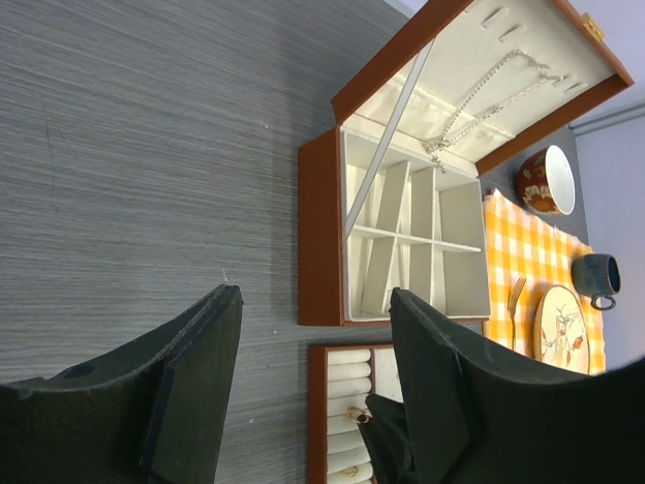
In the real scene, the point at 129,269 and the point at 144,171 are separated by 3 inches, point to point.
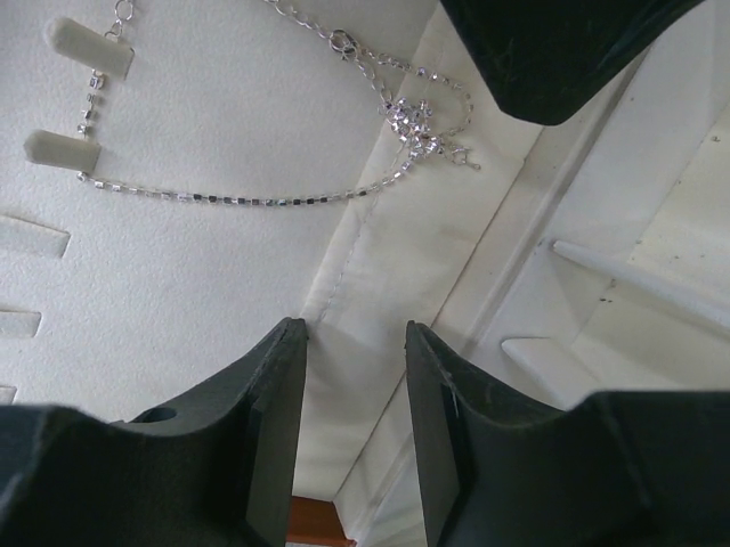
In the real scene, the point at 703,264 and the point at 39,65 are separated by 8 inches, point to point.
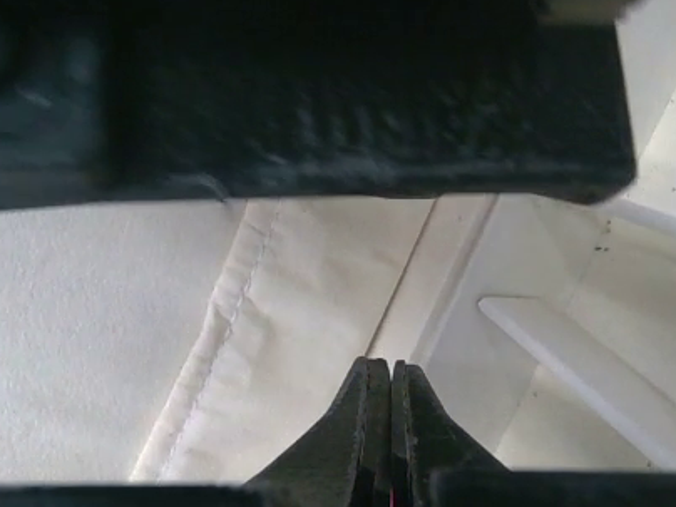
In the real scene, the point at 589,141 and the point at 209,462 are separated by 6 inches, point to point.
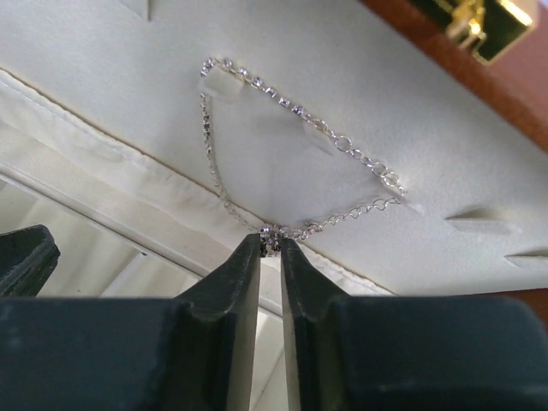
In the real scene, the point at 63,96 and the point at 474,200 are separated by 5 inches, point to point.
